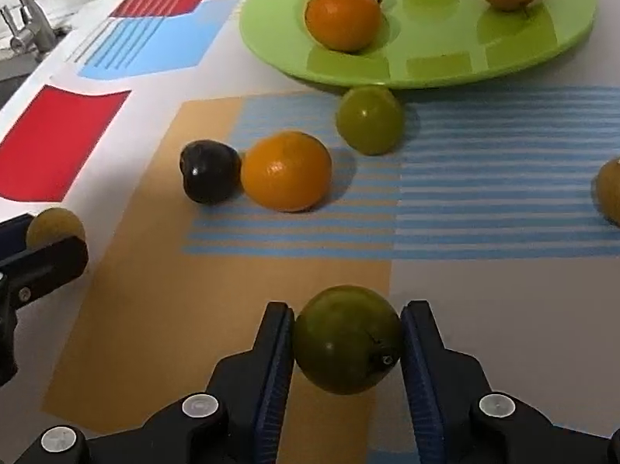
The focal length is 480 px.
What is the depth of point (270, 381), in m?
0.087
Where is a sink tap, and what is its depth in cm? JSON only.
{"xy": [35, 32], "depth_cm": 39.0}
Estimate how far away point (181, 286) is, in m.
0.174
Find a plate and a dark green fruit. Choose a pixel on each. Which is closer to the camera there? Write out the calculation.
Plate: pixel (440, 36), depth ≈ 24.9 cm
Dark green fruit: pixel (207, 162), depth ≈ 18.8 cm
Comparison: 18.8 < 24.9
Closer to the camera: dark green fruit
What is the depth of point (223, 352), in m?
0.152
